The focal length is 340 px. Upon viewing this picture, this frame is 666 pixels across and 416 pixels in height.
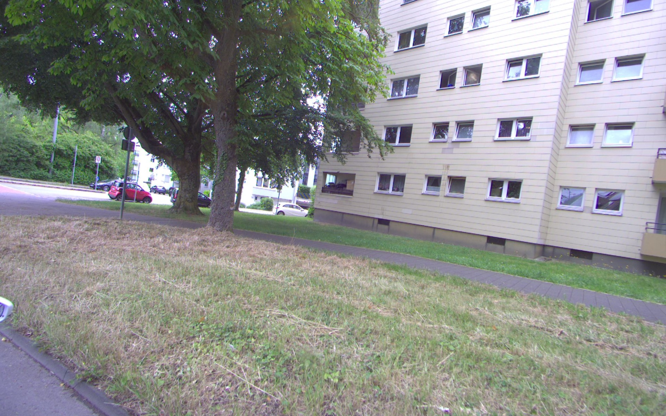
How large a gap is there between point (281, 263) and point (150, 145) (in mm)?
12131

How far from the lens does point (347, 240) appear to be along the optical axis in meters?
12.9

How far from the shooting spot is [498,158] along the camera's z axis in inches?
610

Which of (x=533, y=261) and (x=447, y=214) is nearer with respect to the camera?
(x=533, y=261)

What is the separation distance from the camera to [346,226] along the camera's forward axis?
21.3 metres

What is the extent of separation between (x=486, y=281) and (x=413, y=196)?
424 inches

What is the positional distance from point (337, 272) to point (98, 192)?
32.6 metres

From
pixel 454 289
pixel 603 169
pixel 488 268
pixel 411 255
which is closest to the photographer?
pixel 454 289

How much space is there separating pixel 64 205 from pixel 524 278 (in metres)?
18.5

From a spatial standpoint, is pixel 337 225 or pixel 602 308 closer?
pixel 602 308

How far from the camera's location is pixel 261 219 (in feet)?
67.2

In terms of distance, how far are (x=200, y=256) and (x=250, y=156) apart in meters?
14.3

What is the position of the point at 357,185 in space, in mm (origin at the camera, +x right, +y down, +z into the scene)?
(1382, -1838, 20894)

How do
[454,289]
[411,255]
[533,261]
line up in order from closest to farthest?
[454,289], [411,255], [533,261]

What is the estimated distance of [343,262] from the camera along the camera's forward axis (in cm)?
726

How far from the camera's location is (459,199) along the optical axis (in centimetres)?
1658

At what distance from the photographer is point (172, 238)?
7323 millimetres

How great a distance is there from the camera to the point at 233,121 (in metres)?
8.48

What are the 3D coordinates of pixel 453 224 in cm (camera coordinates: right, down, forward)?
(580, 33, 1670)

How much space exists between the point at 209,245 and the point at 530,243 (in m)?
13.1

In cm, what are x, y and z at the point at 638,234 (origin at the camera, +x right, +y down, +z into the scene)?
(1180, 63, 1330)

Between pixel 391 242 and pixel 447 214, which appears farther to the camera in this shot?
pixel 447 214

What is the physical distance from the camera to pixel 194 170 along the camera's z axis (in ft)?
53.1
